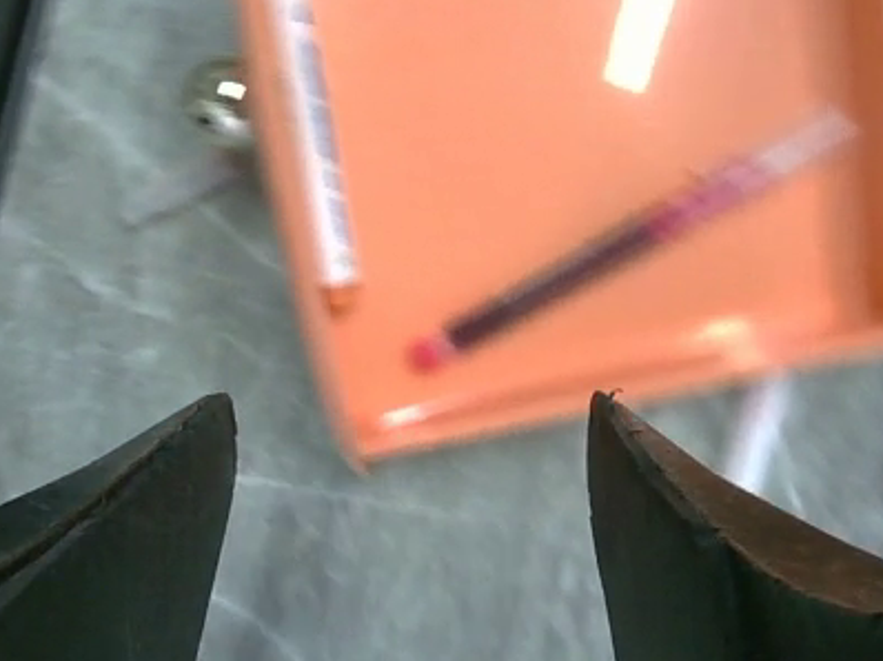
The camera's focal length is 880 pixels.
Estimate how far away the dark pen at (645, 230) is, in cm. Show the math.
True size ≈ 15.3 cm
Edge pixels: (409, 356), (848, 123)
Size in the image = √((848 - 409)² + (356 - 123)²) = 497 px
Depth = focal length × true size / size in the image = 880 × 15.3 / 497 = 27.1 cm
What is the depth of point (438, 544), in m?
0.27
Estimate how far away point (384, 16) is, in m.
0.25
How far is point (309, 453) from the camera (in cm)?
26.2
